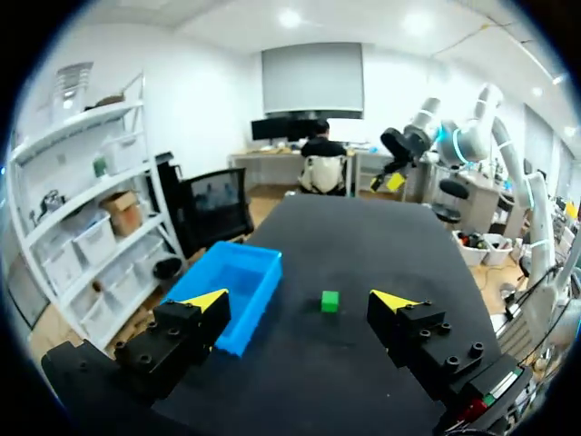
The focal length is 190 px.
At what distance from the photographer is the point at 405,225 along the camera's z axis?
62.9 cm

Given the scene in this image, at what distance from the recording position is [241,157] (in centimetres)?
255.4

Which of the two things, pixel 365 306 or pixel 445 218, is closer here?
pixel 365 306

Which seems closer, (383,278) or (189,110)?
(383,278)

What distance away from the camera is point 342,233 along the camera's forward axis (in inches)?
23.44

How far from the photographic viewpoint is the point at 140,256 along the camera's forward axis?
1.055 metres

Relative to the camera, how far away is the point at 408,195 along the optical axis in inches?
107.19

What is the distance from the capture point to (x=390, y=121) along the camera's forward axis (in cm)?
259.0

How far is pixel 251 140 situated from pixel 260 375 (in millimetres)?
3347

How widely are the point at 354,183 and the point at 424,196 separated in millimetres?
1131

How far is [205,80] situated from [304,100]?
173.1 centimetres

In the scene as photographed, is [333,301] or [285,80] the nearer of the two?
[333,301]

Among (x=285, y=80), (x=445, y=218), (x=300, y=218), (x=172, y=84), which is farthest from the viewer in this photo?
(x=285, y=80)

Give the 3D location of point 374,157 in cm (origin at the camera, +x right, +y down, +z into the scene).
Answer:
(115.8, -99.2, 266.1)

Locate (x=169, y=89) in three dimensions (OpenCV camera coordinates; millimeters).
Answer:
(-1353, -1388, 1290)

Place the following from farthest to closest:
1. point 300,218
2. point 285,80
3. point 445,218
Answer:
point 285,80 → point 445,218 → point 300,218

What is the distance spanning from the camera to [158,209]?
1.427 meters

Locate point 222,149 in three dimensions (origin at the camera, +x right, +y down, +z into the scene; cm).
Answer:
(-106.4, -102.2, 240.4)

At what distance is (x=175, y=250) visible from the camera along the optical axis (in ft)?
4.415

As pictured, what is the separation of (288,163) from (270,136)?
559 mm

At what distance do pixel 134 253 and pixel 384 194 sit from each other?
10.617ft

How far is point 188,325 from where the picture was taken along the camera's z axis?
0.060m

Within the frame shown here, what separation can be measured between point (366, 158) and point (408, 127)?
2515 mm
